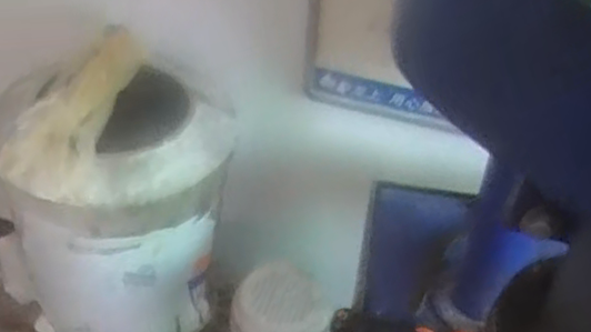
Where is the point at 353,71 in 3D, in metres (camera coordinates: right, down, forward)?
(0.095, -0.154, 1.193)

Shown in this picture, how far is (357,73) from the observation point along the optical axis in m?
1.189

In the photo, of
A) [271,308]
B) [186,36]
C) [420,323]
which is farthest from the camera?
[186,36]

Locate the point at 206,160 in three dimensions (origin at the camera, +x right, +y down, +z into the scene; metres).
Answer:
(-0.124, -0.008, 1.009)

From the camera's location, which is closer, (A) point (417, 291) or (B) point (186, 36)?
(A) point (417, 291)

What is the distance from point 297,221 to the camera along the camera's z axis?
57.81 inches

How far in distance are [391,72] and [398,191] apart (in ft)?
0.631

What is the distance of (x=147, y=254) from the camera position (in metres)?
1.062

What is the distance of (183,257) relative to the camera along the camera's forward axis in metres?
1.103

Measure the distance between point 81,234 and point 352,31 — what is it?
1.714 feet

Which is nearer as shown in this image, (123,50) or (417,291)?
(417,291)

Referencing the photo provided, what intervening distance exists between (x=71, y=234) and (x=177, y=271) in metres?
0.184

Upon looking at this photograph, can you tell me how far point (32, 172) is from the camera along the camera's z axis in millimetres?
988

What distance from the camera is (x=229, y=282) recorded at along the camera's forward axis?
1.531 meters

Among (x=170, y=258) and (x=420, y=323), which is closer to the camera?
(x=420, y=323)

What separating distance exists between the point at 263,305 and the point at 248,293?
0.038 meters

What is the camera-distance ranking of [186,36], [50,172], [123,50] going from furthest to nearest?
1. [186,36]
2. [123,50]
3. [50,172]

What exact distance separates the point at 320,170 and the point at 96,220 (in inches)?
21.10

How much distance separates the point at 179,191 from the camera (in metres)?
1.003

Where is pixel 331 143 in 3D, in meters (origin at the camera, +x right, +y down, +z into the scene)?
(0.068, -0.042, 1.372)

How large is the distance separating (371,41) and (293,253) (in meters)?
0.524

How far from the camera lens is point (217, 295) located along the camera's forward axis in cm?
152.5

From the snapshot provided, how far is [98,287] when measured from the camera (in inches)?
44.13
